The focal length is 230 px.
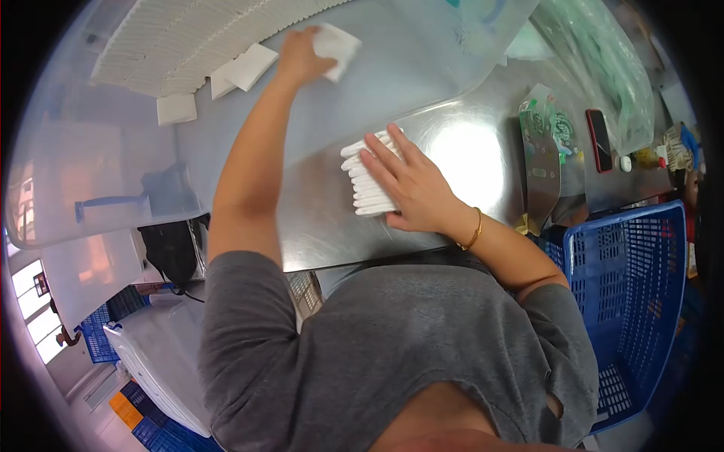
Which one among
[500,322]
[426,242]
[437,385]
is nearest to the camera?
[437,385]

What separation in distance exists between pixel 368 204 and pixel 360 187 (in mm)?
27

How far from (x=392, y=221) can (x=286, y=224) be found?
224 mm

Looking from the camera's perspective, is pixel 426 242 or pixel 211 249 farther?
pixel 426 242

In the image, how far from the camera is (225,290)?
176 mm

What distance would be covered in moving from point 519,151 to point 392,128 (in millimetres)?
287

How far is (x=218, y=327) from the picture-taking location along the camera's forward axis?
0.507ft

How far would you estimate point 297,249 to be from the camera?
1.484ft

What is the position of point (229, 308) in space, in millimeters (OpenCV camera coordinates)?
(-111, 65, 167)

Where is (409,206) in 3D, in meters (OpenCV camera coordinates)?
(0.066, -0.034, 0.303)

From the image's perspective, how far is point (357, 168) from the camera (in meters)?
0.327

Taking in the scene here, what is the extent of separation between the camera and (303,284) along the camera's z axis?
0.962 metres

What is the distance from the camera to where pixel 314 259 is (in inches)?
17.63

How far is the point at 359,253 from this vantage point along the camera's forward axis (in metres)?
0.435

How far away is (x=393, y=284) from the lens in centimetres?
24.6

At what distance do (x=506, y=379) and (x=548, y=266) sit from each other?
7.68 inches

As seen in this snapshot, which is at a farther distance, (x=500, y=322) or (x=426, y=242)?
(x=426, y=242)

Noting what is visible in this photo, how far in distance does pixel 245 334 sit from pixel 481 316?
22.2 cm

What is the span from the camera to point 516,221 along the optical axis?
387 mm

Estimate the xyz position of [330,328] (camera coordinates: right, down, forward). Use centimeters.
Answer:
(-2.7, 8.9, 20.0)

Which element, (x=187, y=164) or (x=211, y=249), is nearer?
(x=211, y=249)

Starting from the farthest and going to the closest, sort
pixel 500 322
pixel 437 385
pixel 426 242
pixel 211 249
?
pixel 426 242
pixel 211 249
pixel 500 322
pixel 437 385

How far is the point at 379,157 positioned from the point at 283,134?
0.134 meters
